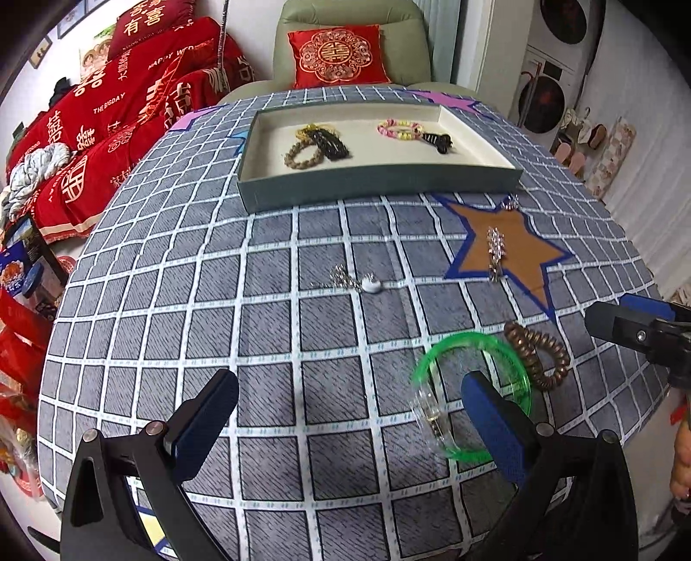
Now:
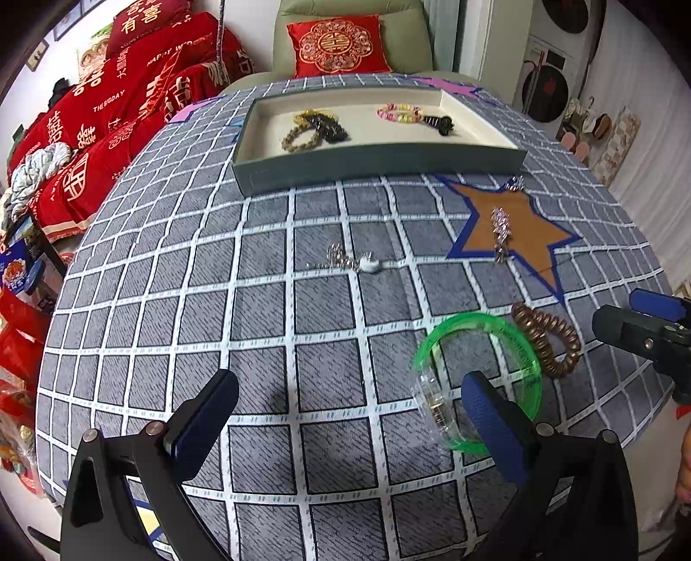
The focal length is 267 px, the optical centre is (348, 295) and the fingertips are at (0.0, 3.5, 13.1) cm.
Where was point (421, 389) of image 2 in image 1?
[419, 403]
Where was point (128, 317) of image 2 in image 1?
[134, 330]
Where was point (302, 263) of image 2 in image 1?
[306, 282]
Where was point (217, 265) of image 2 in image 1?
[223, 282]
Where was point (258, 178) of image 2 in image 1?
[262, 195]
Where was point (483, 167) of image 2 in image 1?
[480, 187]
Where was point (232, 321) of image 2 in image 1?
[240, 338]
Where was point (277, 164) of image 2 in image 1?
[281, 183]
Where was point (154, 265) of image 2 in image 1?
[159, 278]
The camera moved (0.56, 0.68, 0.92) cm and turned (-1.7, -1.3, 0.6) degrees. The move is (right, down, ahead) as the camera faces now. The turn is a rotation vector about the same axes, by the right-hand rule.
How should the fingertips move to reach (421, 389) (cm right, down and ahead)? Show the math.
Match in image 1: (419, 403)
Lens distortion: small
Corrected for the turn = (419, 403) rotated by (1.7, 1.3, -0.6) degrees = (426, 394)
Parallax in x = 426 - 421 = 5 px, too small to triangulate
Estimated depth ~ 12.7 cm
Right of the camera ~ 3.7 cm
Down from the camera ~ 4.9 cm
From the fingertips = (right, down, depth) - fingertips = (3.7, 4.9, 12.7) - (0.0, 3.5, 13.1) = (3.7, 1.4, -0.4) cm
Between the fingers? maybe
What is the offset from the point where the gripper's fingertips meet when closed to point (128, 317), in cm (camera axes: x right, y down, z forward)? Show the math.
Match in image 1: (134, 330)
Lens distortion: too large to triangulate
Estimated depth ~ 15.0 cm
Right of the camera ~ -16.6 cm
Down from the camera ~ 1.7 cm
From the fingertips = (right, down, depth) - fingertips = (-16.6, 1.7, 15.0) - (0.0, 3.5, 13.1) = (-16.6, -1.8, 1.9) cm
Between the fingers? no
